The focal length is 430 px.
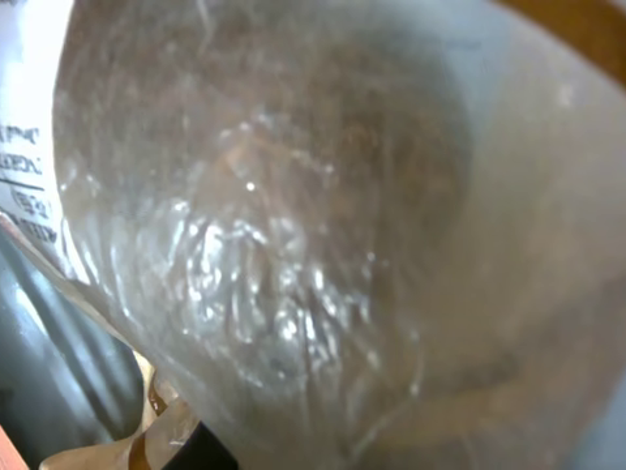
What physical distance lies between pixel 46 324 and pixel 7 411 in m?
0.03

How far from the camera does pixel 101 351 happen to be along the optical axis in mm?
140

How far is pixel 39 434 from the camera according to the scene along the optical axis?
13.8 cm

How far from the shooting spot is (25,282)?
0.13m

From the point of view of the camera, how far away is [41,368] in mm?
136

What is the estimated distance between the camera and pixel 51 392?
13.8 cm

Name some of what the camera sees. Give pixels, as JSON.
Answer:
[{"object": "clear pouch", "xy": [286, 261]}]

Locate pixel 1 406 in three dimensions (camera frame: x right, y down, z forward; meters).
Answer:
(-0.103, 0.057, 0.129)

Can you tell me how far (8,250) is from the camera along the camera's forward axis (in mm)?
127

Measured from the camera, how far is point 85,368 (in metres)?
0.14

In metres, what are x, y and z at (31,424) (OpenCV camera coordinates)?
(-0.097, 0.065, 0.136)

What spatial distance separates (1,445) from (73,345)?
0.04 metres

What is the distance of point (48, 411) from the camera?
13.9 cm
